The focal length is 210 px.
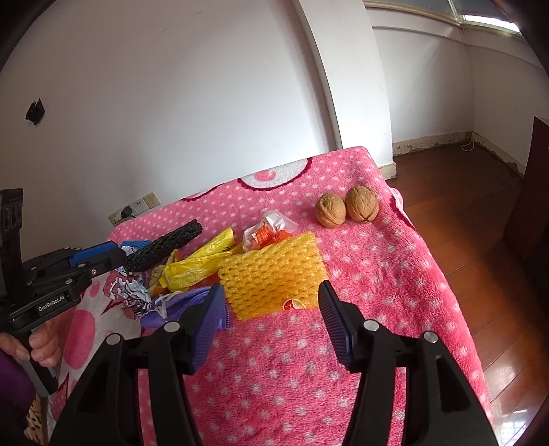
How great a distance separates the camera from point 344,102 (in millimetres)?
713

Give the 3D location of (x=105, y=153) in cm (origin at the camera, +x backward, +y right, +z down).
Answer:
(-80.1, -89.0, -42.0)

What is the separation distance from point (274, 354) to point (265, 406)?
0.135 feet

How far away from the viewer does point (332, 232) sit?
203mm

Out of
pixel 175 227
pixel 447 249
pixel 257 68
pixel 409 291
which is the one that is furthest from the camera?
pixel 257 68

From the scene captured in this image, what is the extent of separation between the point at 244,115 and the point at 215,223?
75.1 centimetres

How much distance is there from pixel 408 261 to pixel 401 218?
5.0 centimetres

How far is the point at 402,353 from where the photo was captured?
6.1 centimetres

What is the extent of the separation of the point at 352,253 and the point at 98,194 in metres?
1.387

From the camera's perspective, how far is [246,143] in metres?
0.919

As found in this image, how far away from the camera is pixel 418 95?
82.8cm

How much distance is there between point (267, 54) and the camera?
64.4 centimetres

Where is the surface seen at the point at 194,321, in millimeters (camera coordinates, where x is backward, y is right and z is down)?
(-82, -34, 39)

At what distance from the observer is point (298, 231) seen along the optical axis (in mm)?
220

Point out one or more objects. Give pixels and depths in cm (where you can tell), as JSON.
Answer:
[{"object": "yellow bag", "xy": [199, 261], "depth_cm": 19.3}, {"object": "yellow foam net", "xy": [274, 274]}, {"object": "orange-white wrapper", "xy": [267, 233], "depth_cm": 17.5}]

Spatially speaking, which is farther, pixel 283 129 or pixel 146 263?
pixel 283 129

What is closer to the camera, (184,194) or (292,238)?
(292,238)

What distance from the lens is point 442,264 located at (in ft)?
1.962
